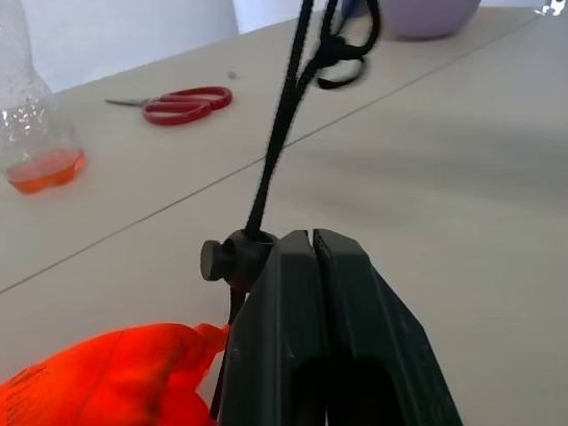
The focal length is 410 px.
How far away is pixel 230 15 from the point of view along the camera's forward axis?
2.991ft

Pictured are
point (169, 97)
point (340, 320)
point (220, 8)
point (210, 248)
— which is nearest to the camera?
point (340, 320)

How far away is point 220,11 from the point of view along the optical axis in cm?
89.4

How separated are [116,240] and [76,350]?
0.124 m

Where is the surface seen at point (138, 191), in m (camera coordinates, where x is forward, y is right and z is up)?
(0.290, -0.104, 0.016)

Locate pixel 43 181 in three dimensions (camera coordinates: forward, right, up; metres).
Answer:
(0.311, -0.186, 0.024)

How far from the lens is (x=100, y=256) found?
0.757 feet

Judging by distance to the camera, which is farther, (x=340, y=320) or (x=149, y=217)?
(x=149, y=217)

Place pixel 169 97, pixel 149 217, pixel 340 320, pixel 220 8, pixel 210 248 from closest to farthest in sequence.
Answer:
pixel 340 320
pixel 210 248
pixel 149 217
pixel 169 97
pixel 220 8

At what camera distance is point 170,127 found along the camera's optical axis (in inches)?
15.16

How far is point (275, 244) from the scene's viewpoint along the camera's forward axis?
0.275 ft

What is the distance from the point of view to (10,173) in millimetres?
299

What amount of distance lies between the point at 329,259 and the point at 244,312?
1.8cm

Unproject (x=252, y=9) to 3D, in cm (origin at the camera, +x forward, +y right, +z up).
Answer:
(92.0, -7.0, 45.7)

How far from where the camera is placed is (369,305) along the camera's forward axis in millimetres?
67

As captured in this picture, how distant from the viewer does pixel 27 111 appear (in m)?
0.284

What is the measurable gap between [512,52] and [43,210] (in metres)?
0.487

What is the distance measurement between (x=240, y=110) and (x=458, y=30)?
1.163 feet

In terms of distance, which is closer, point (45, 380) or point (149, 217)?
point (45, 380)

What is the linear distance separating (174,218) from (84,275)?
62 millimetres

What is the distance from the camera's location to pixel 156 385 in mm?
116

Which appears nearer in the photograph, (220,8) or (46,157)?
(46,157)
